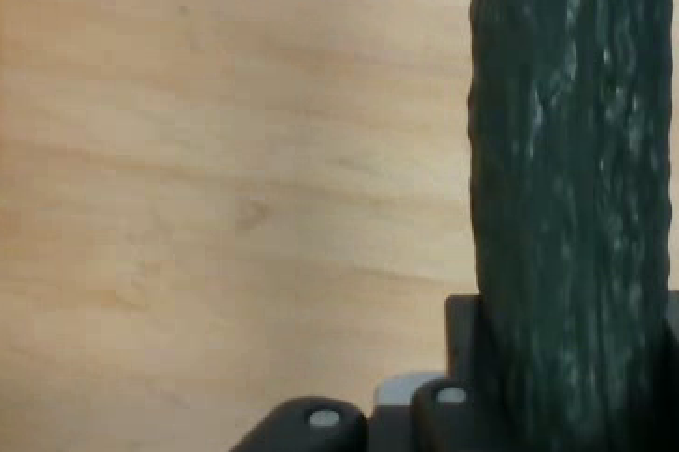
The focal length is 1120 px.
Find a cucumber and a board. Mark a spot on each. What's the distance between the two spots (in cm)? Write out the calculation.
Cucumber: at (581, 155), depth ≈ 17.0 cm
Board: at (217, 251), depth ≈ 35.1 cm
Gap across the image ≈ 8.4 cm
Depth gap = 35.1 - 17.0 = 18.1 cm
Total distance = √(gap across the image² + depth gap²) = √(8.4² + 18.1²) = 20.0 cm
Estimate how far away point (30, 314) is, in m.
0.344
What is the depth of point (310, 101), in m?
0.369
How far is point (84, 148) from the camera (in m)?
0.361
